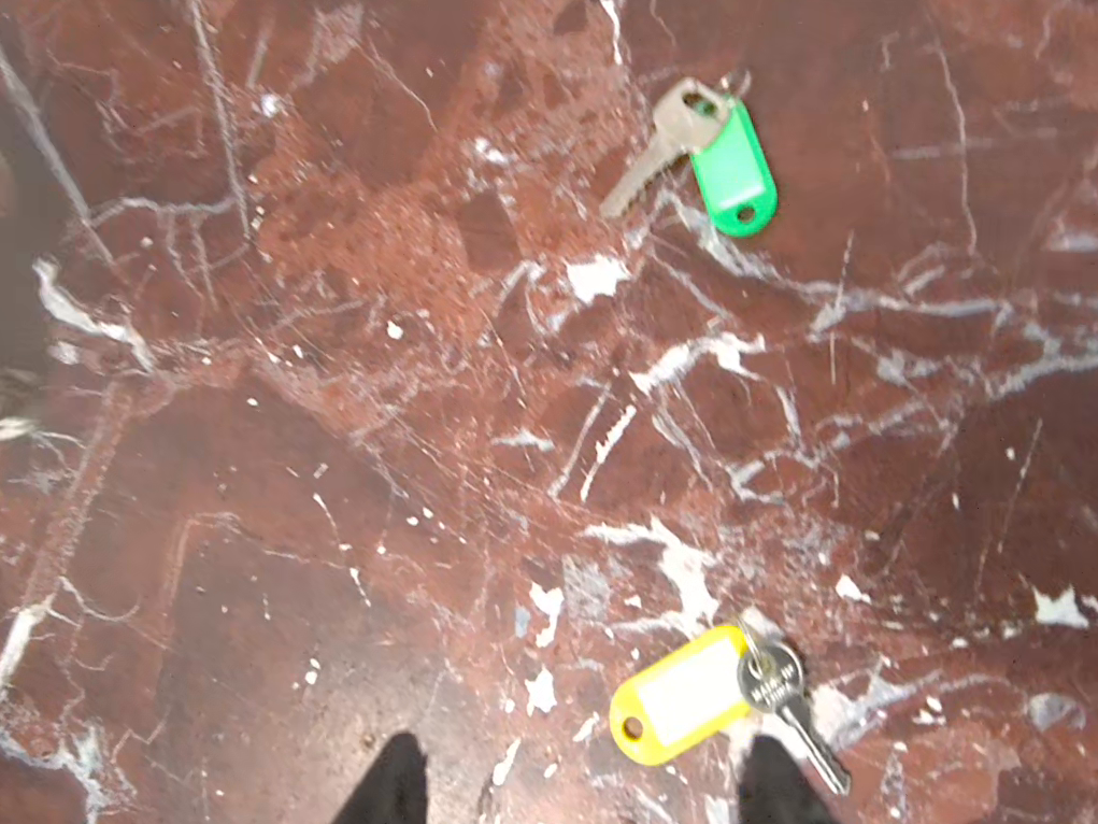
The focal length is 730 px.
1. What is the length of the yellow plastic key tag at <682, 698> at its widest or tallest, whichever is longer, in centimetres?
4.1 cm
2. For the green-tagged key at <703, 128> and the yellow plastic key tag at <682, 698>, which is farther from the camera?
The green-tagged key
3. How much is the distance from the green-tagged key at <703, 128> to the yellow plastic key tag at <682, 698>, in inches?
6.6 in
